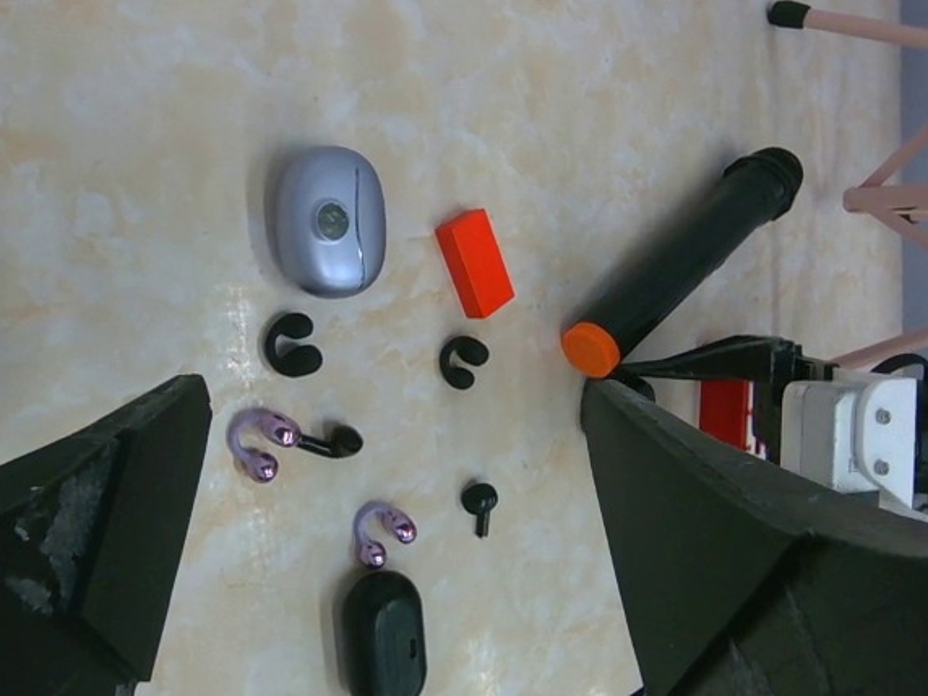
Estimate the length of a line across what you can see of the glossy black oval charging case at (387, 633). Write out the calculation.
Real span ≈ 3.6 cm
Edges: (344, 637), (421, 631)
Apparent span = √((421 - 344)² + (637 - 631)²) = 77 px
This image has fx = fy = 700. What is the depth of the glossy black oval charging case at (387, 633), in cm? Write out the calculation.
Depth = focal length × real span / apparent span = 700 × 3.6 / 77 = 32.7 cm
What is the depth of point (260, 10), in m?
0.291
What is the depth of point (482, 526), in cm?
36.9
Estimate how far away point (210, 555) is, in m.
0.284
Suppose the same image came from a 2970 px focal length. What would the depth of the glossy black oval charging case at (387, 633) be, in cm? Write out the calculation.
Depth = focal length × real span / apparent span = 2970 × 3.6 / 77 = 138.9 cm
